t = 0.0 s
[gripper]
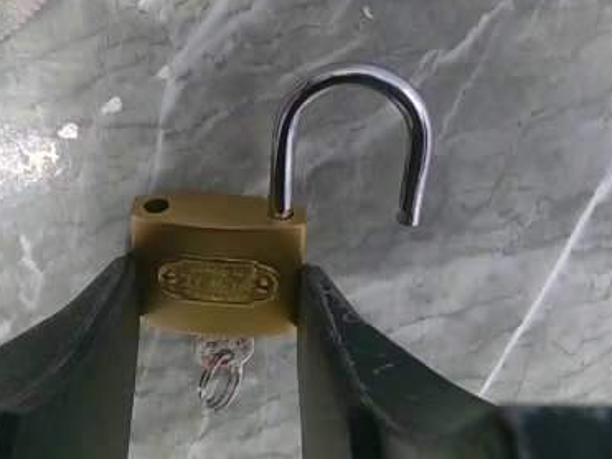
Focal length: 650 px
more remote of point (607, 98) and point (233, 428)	Point (233, 428).
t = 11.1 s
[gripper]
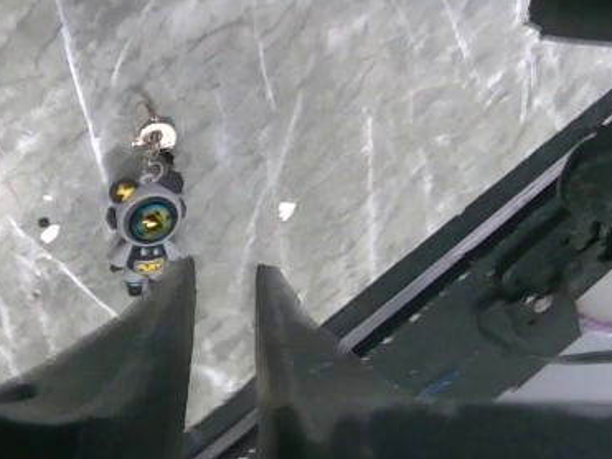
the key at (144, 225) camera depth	24.5 centimetres.
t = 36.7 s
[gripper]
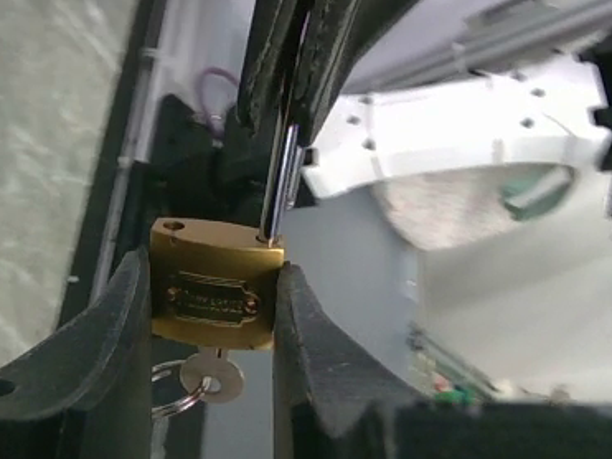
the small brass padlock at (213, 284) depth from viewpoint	14.1 centimetres.
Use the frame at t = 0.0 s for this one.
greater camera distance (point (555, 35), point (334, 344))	Point (555, 35).
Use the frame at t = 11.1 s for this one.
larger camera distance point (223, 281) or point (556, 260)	Point (556, 260).
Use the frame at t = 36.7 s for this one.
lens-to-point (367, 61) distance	81.2 centimetres.
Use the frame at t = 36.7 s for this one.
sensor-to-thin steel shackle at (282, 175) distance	13.9 centimetres.
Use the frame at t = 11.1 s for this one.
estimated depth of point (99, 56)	23.1 centimetres.
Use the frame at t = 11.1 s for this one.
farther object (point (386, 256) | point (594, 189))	Point (386, 256).
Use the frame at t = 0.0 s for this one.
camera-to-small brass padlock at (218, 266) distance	13.7 centimetres.
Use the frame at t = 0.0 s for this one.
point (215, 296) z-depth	14.0 centimetres.
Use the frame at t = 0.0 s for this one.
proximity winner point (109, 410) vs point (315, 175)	Point (109, 410).
